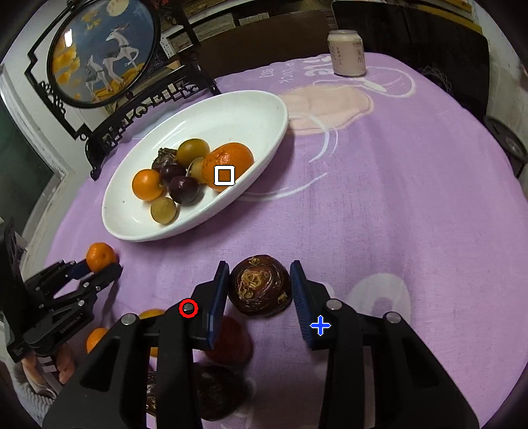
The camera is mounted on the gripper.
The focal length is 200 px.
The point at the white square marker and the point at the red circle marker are 4.1 in apart.
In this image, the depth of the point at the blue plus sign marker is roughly 2.6 in.
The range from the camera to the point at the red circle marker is 2.9 in.
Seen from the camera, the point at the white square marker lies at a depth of 6.0 in.
